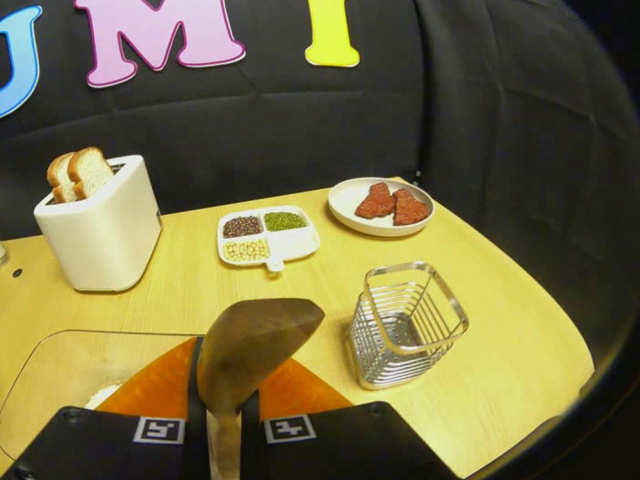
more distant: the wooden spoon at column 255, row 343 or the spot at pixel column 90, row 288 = The spot at pixel column 90, row 288
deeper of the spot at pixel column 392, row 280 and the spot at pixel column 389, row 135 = The spot at pixel column 389, row 135
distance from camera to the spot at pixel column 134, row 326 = 30.3 cm
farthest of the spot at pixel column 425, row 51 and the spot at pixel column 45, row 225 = The spot at pixel column 425, row 51
